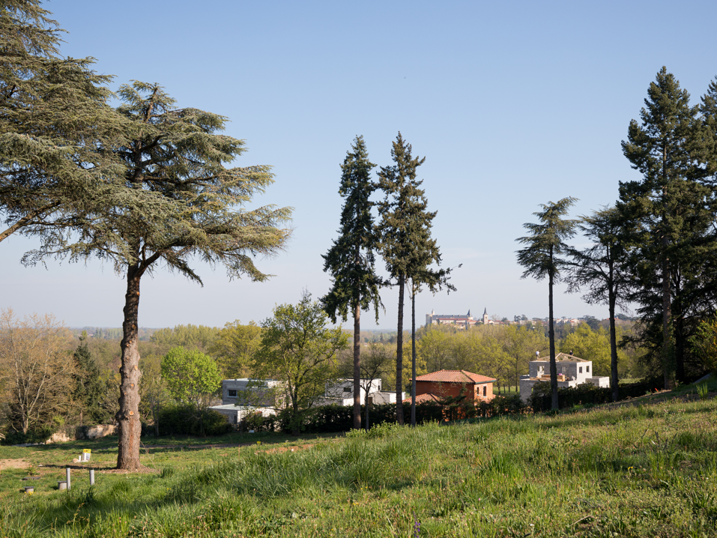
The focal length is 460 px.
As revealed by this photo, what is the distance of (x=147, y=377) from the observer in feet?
143

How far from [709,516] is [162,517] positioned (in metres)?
4.88

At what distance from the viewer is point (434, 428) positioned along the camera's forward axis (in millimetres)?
10303

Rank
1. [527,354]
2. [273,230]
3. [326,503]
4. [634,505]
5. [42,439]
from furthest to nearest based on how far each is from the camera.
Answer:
[527,354]
[42,439]
[273,230]
[326,503]
[634,505]

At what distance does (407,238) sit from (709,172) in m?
15.8

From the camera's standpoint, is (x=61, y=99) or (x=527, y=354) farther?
(x=527, y=354)

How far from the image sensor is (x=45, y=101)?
35.1 ft

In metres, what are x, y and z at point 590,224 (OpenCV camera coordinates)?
(14.56, -2.80, 28.72)

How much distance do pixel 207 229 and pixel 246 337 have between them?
147ft

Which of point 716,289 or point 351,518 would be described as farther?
point 716,289

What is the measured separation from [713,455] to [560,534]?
292 cm

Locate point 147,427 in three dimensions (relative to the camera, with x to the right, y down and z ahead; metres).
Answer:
(-16.38, 12.31, 36.56)

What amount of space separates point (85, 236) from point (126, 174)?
3.73 metres

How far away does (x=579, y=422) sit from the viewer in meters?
9.71

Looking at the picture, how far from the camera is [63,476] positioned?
13.7m

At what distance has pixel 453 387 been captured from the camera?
1689 inches

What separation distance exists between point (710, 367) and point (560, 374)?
39537mm

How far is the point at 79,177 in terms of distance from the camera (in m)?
10.2

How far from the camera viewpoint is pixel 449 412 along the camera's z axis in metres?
30.6

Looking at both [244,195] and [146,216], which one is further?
[244,195]

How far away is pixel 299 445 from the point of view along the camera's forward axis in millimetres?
18347

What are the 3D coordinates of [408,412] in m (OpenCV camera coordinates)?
(3.38, 9.63, 31.03)

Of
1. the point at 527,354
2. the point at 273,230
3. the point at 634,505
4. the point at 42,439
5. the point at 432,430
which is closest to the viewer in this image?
the point at 634,505
